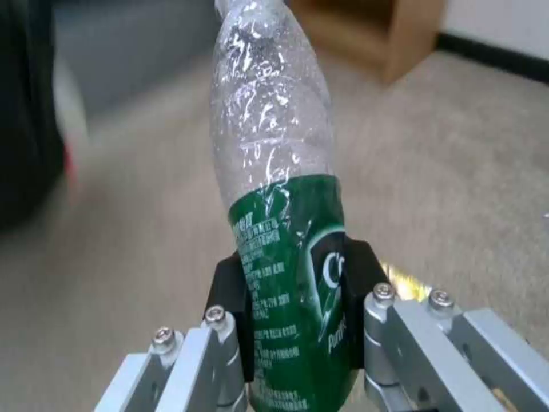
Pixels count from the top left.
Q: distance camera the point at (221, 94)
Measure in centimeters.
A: 11.1
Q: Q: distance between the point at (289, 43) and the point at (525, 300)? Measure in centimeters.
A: 48.9
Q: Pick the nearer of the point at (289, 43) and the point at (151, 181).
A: point at (289, 43)
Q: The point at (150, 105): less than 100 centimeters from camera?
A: Yes
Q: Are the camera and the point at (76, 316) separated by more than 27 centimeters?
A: Yes
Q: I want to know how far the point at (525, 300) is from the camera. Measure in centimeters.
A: 40.4
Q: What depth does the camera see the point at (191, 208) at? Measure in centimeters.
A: 56.2
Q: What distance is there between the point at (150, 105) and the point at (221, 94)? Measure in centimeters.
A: 78.6
